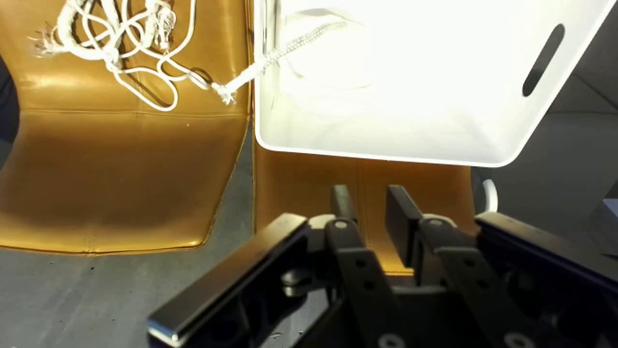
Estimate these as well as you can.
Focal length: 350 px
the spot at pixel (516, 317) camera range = 7.7 centimeters.
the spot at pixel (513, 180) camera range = 110.1 centimeters.
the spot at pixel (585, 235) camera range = 124.1 centimeters.
